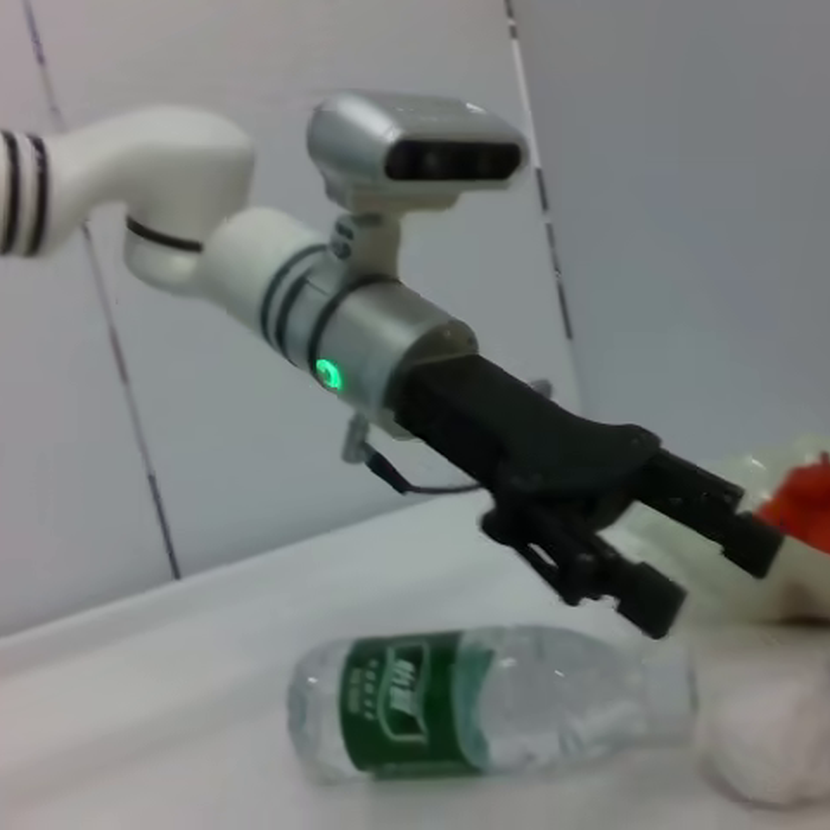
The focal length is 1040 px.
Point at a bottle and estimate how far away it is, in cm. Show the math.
Position in the image: (483, 701)
Edge pixels: (287, 714), (690, 688)
Size in pixels = √((690 - 287)² + (714 - 688)²) = 404 px
Actual size ≈ 17.5 cm
Depth = focal length · actual size / size in pixels = 1040 · 17.5 / 404 = 45.0 cm
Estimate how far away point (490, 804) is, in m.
0.435
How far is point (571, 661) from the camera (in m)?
0.438
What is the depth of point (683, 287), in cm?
83.5
